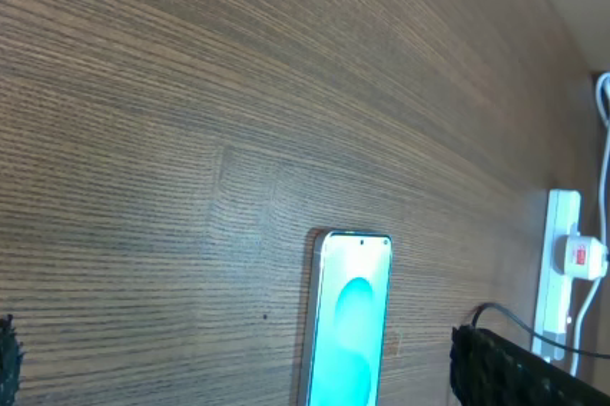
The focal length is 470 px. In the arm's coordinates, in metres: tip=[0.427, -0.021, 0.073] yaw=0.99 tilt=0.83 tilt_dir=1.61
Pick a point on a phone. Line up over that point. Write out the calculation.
Phone: pixel (352, 255)
Where the gripper would land: (71, 277)
Offset right in the picture ≈ 0.160 m
Offset up in the picture ≈ -0.009 m, ignoring height (the point only appears above the landing spot because of the viewpoint)
Picture right, in the arm's axes = (cos(yaw), sin(yaw)) = (cos(0.99), sin(0.99)) = (0.549, 0.836)
Picture up, in the arm's axes = (-sin(yaw), cos(yaw)) = (-0.836, 0.549)
Move = offset right × picture right + offset up × picture up = 0.160 × (0.549, 0.836) + (-0.009) × (-0.836, 0.549) = (0.095, 0.129) m
Goal = tip + move = (0.427, -0.021) + (0.095, 0.129) = (0.522, 0.108) m
Distance to move = √(0.095² + 0.129²) = 0.160 m
Lined up to begin with (within 0.02 m)? 0.160 ≥ 0.02, so no
